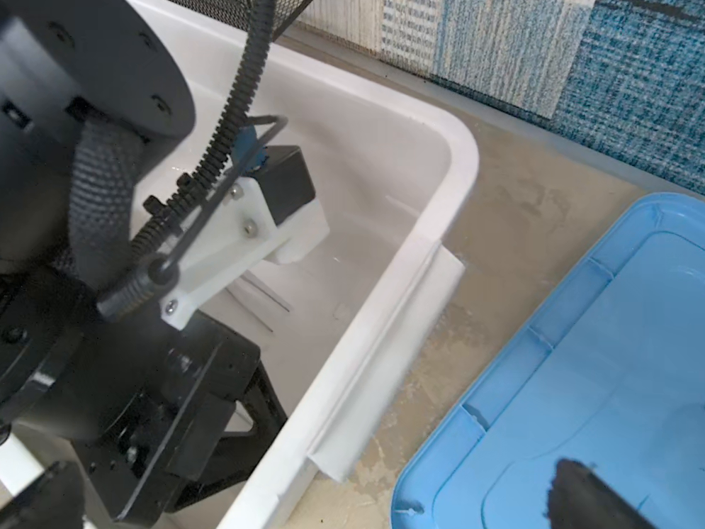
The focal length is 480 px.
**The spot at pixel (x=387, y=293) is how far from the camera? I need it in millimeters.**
199 mm

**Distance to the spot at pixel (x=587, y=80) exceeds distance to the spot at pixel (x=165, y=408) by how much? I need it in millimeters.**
260 mm

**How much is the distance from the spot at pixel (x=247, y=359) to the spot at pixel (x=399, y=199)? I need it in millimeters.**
153 mm

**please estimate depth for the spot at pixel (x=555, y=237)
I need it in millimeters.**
405 mm

